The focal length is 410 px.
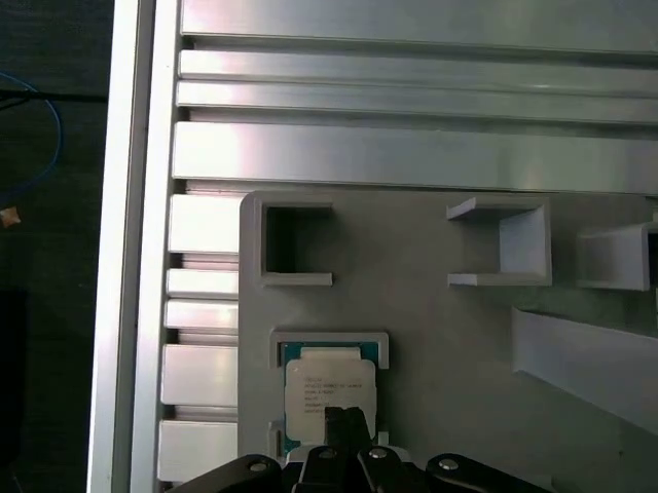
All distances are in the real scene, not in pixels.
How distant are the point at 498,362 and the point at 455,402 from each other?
30mm

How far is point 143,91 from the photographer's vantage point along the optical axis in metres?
0.220

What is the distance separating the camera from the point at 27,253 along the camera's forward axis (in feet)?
3.531

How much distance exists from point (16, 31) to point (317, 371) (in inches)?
55.31

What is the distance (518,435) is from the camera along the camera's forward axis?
0.677 ft

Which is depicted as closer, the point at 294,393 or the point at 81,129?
the point at 294,393

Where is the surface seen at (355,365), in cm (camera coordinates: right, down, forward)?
(1.2, 5.4, 19.2)

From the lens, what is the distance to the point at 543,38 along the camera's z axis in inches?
8.72

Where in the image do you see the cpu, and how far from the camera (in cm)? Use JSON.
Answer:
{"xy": [326, 381], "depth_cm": 19.1}

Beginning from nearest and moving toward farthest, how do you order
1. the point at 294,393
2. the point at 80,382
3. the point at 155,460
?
1. the point at 294,393
2. the point at 155,460
3. the point at 80,382

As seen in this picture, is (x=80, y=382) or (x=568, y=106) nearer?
(x=568, y=106)

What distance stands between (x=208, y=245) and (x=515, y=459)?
19.4 cm

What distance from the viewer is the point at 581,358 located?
0.157 m

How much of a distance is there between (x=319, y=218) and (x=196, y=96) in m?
0.095

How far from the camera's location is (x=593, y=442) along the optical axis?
0.679 feet

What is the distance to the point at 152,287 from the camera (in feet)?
0.703

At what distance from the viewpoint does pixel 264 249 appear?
0.171 metres

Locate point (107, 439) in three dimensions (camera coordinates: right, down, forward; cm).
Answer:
(-11.6, 9.8, 21.0)
